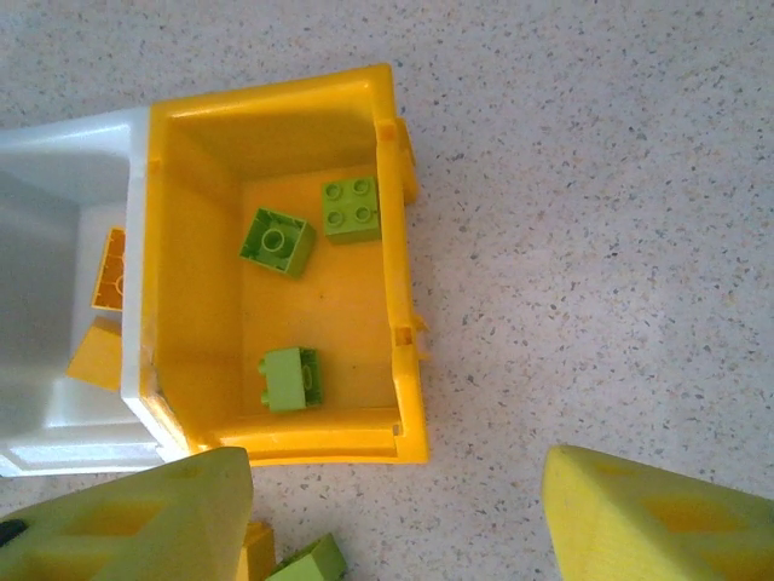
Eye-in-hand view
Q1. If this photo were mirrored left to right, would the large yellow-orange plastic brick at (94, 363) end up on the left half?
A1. no

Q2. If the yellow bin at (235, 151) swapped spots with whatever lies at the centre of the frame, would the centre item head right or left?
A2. left

